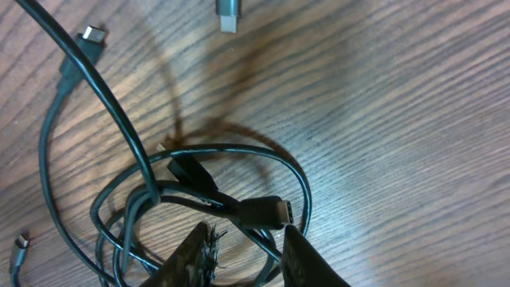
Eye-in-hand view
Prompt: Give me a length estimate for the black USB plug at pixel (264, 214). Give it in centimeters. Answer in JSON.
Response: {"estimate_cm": 2.3}

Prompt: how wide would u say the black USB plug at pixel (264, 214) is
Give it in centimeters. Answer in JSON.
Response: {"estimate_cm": 1.2}

